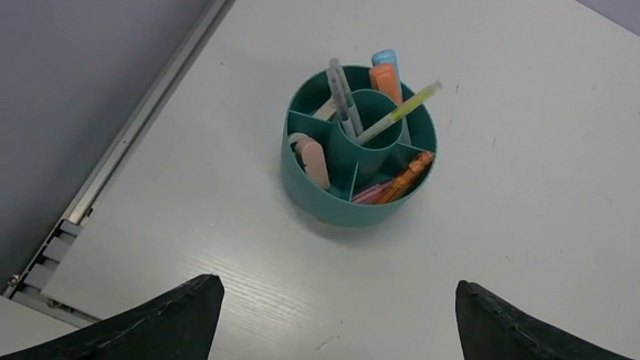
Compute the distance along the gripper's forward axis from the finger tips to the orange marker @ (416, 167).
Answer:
235mm
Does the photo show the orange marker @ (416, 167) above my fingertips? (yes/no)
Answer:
yes
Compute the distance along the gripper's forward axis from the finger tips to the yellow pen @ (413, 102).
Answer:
247mm
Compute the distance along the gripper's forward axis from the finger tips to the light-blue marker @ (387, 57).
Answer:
307mm
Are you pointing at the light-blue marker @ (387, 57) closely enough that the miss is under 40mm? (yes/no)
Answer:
no
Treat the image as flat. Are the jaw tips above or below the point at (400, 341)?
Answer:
above
